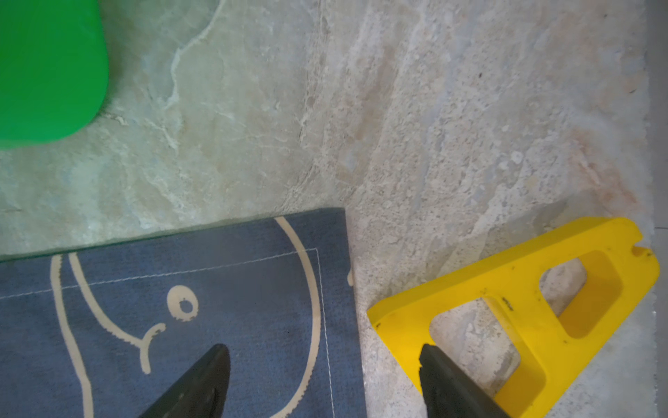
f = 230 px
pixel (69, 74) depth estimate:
96 mm
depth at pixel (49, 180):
119 mm
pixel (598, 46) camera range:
119 mm
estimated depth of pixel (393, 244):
123 mm
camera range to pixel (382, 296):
124 mm
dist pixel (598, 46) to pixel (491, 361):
162 mm
